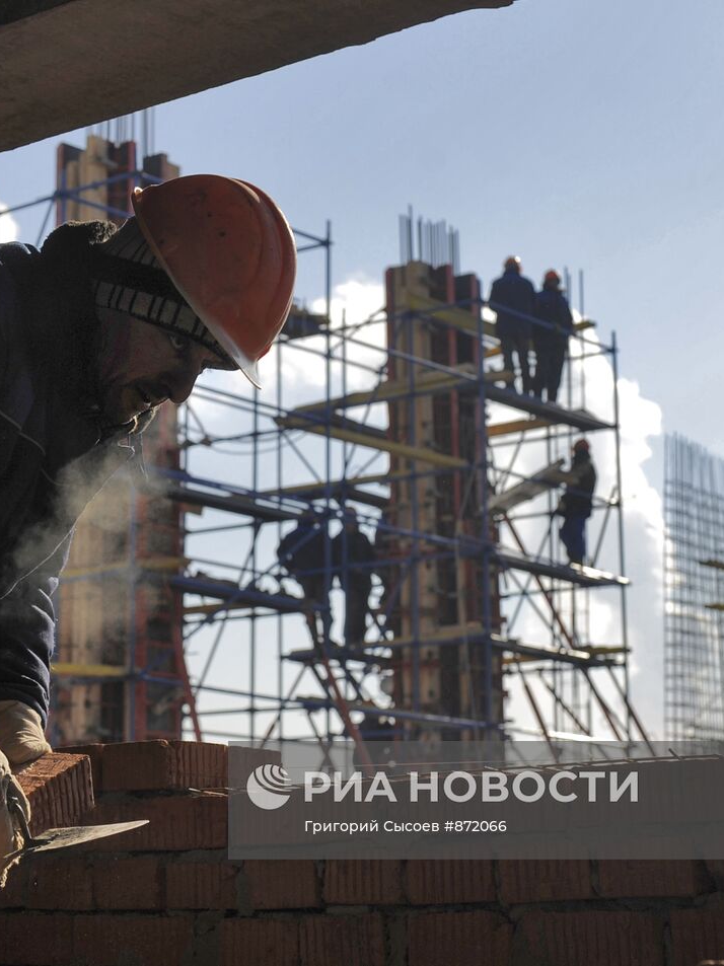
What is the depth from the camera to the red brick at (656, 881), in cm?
271.3
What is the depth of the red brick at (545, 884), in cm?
280.5
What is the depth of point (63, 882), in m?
3.492
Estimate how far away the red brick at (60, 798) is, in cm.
252.3
